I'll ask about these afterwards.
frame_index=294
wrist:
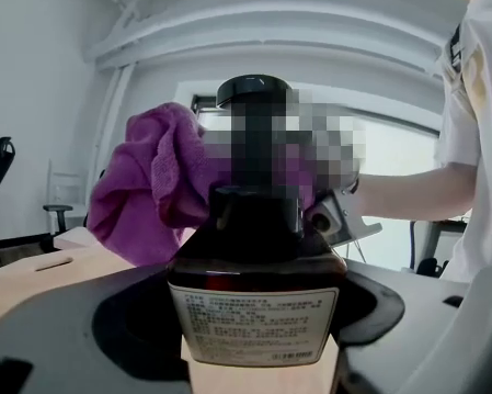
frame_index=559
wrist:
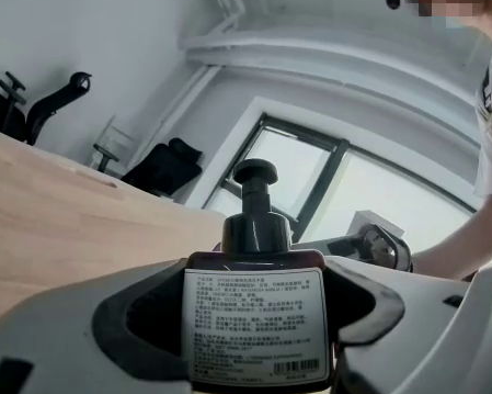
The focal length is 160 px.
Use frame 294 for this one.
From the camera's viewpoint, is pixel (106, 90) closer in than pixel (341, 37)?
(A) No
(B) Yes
A
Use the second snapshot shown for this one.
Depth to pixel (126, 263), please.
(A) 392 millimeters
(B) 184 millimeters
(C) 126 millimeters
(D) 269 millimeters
B
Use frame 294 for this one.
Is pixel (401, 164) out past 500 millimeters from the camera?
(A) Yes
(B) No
A
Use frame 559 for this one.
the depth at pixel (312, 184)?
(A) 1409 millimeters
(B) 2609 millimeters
A
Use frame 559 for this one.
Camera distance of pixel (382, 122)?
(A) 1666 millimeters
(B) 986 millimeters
B
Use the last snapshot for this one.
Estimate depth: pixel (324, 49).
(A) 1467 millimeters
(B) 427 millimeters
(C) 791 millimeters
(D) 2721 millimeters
C
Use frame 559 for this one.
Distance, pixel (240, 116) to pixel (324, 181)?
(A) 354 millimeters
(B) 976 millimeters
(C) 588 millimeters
B
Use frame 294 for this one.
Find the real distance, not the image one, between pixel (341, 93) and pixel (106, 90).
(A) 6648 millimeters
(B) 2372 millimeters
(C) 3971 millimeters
B
